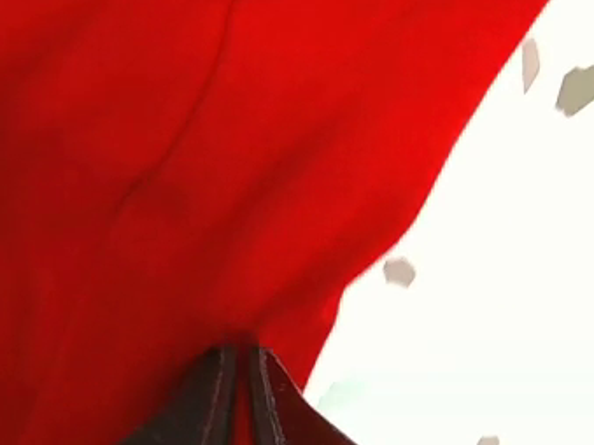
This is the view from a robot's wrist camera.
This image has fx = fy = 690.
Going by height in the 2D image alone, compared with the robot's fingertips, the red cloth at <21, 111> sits higher.
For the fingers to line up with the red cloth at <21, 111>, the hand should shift 3.8 centimetres to the left.
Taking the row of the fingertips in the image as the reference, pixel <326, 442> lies below it.
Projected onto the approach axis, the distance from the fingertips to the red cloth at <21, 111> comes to 1.8 centimetres.
